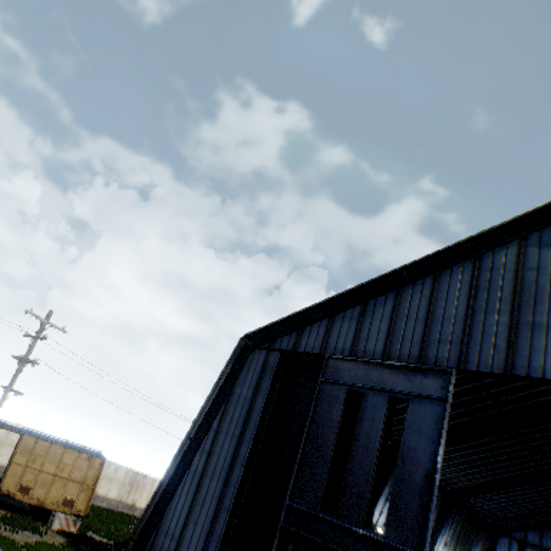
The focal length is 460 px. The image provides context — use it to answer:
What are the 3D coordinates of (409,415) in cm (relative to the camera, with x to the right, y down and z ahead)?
(418, 453, 1555)

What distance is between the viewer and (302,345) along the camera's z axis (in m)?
19.4

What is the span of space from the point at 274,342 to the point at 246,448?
4.59 meters

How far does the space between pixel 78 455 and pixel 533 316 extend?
80.1 ft

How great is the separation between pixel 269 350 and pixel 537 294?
9.93 meters

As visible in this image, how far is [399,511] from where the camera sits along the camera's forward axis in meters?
14.2

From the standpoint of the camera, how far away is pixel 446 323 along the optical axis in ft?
55.0

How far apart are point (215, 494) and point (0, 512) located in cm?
1420

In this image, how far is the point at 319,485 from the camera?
51.7 feet

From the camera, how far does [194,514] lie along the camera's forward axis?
17759mm

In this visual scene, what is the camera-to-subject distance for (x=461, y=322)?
1653 centimetres

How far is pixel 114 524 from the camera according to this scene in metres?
30.8

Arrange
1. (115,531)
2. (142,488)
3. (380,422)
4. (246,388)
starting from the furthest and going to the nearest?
1. (142,488)
2. (115,531)
3. (246,388)
4. (380,422)

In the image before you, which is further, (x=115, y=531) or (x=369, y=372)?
(x=115, y=531)

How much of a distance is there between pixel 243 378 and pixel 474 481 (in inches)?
1129

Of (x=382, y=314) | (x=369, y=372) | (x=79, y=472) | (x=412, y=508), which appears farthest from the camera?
(x=79, y=472)

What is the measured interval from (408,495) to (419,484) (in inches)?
19.0

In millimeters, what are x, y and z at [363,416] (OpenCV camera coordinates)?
(2886, 4862, 16287)

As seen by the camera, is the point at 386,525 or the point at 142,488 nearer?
the point at 386,525

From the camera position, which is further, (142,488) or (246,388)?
(142,488)

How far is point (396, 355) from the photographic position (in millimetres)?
17067

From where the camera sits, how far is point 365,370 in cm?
1717

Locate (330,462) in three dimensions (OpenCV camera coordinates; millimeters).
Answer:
(1829, 6650, 16674)
